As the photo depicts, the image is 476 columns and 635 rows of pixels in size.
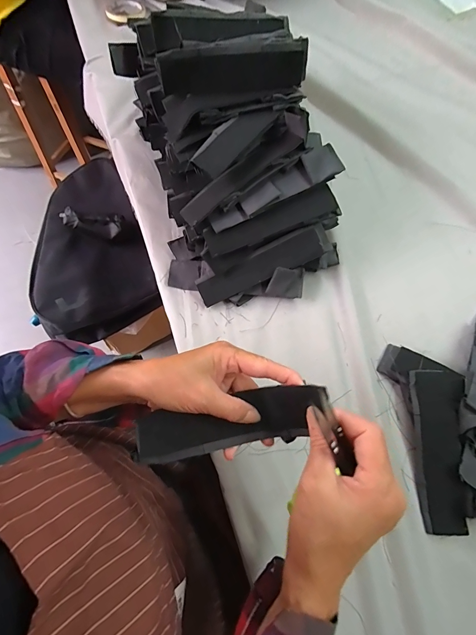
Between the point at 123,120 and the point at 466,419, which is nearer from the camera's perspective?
the point at 466,419

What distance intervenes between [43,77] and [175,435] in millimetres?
1167

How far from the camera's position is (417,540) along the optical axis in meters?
0.366

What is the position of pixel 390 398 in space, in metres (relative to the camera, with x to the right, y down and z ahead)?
(0.204, 0.108, 0.431)

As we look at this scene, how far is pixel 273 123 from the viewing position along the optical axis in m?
0.440

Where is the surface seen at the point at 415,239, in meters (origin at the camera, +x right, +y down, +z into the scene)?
(0.300, -0.132, 0.549)

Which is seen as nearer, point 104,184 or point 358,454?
point 358,454

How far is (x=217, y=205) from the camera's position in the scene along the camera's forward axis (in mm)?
423

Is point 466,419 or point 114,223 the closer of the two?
point 466,419

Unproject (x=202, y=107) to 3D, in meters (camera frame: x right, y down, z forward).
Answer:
(-0.045, -0.269, 0.416)

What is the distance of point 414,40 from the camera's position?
748 mm

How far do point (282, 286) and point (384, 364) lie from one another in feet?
0.580

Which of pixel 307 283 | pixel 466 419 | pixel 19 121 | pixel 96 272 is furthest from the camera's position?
pixel 19 121

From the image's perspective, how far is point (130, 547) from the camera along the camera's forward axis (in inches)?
8.66

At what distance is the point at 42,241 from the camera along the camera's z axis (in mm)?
893

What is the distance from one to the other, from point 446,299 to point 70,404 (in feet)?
1.728

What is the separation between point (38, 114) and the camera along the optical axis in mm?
1221

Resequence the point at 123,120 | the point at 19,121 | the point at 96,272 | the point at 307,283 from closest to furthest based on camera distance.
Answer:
the point at 307,283
the point at 123,120
the point at 96,272
the point at 19,121

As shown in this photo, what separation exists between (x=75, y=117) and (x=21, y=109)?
17.8 centimetres

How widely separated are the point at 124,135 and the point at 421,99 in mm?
631

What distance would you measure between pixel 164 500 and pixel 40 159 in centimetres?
158.9

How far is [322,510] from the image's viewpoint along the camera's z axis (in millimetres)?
211

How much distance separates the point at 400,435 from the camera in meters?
0.415
